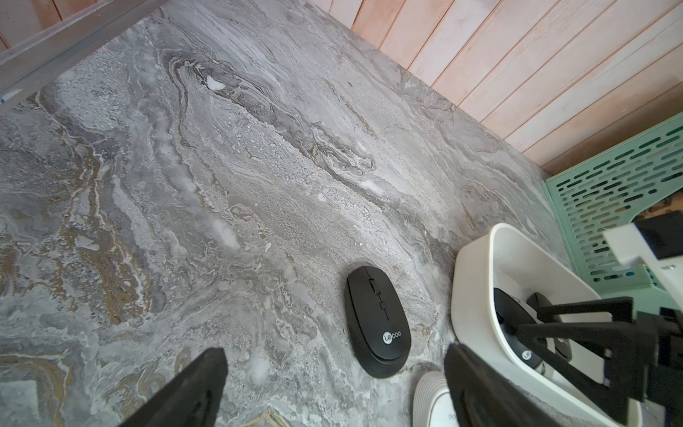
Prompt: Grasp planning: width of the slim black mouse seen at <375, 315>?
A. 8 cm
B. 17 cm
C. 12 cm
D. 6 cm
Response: D. 6 cm

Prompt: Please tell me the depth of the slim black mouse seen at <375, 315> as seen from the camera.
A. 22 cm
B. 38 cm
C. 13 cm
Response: A. 22 cm

